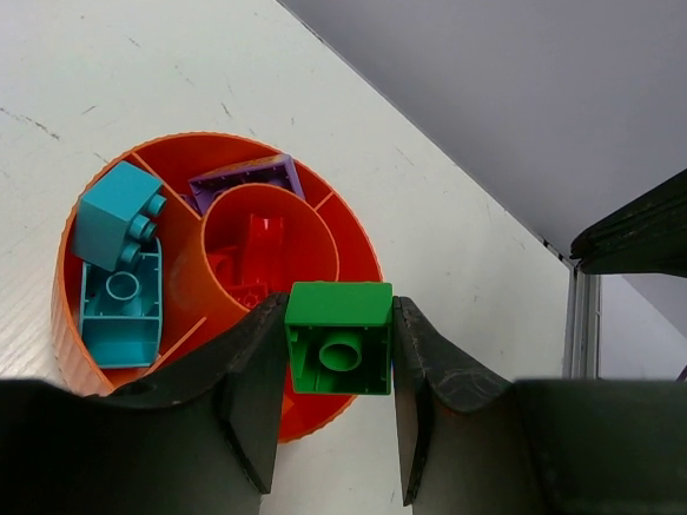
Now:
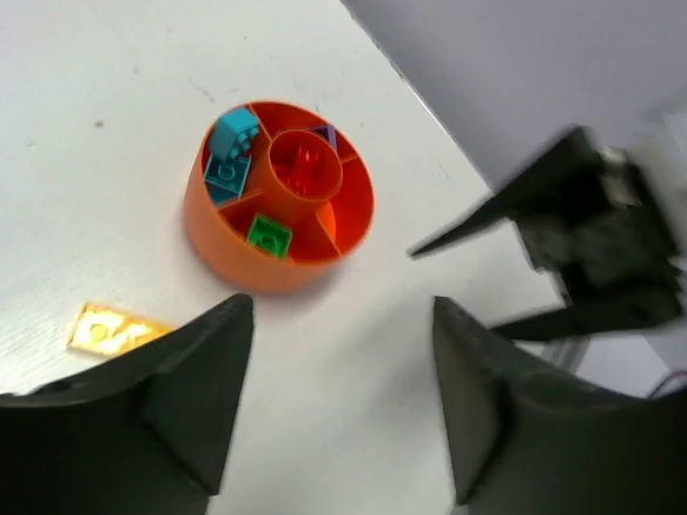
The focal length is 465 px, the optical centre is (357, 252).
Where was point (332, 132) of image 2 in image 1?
[292, 167]
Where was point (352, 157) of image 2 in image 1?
[327, 196]
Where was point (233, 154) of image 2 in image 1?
[129, 255]
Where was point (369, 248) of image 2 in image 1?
hidden
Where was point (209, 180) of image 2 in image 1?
[92, 316]
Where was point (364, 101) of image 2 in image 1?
[286, 86]
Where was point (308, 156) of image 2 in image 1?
[266, 224]
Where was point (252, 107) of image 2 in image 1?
[140, 157]
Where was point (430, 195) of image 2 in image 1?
[401, 196]
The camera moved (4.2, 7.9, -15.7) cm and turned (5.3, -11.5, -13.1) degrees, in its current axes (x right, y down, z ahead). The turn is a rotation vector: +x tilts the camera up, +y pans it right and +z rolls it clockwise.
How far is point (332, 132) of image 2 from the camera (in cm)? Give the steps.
Same point in image 1: (292, 167)
Lens distortion: small
With the camera's turn undone = (292, 167) rotated by (-5.3, 11.5, 13.1) degrees = (401, 209)
Shift in y = 209 - 132 = 77 px
Pixels from centre = 209 - 252 = -43 px
Depth = (focal length × move down - pixels from centre × move ahead) / shift = (465 × 7.9 - (-43) × (-15.7)) / 77 = (3673.5 - 675.1) / 77 = 2998.4 / 77 = 38.9 cm
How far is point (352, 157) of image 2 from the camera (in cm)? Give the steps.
Same point in image 1: (327, 196)
Lens distortion: small
With the camera's turn undone = (327, 196) rotated by (-5.3, 11.5, 13.1) degrees = (429, 244)
Shift in y = 244 - 157 = 87 px
Pixels from centre = 244 - 252 = -8 px
Depth = (focal length × move down - pixels from centre × move ahead) / shift = (465 × 7.9 - (-8) × (-15.7)) / 87 = (3673.5 - 125.6) / 87 = 3547.9 / 87 = 40.8 cm
